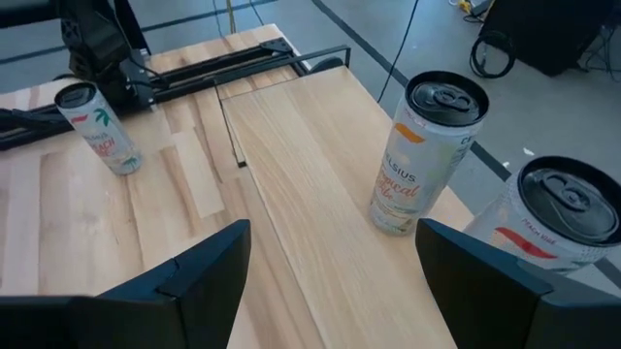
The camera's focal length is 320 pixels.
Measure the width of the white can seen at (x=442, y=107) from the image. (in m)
Approximately 0.051 meters

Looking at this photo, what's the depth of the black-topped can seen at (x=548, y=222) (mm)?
Approximately 152 millimeters

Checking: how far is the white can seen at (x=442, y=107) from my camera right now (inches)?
Approximately 8.1 inches

